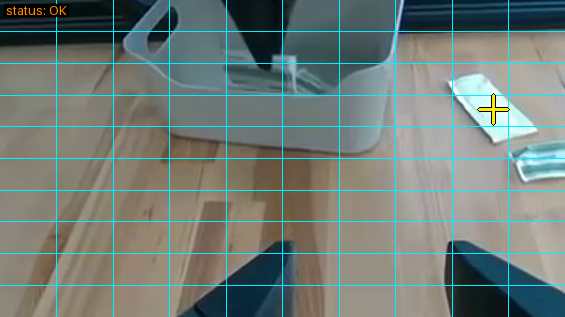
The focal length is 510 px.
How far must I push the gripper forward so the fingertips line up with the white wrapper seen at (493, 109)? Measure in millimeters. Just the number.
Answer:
319
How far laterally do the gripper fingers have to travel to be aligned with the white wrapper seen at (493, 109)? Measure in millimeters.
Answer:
right by 125
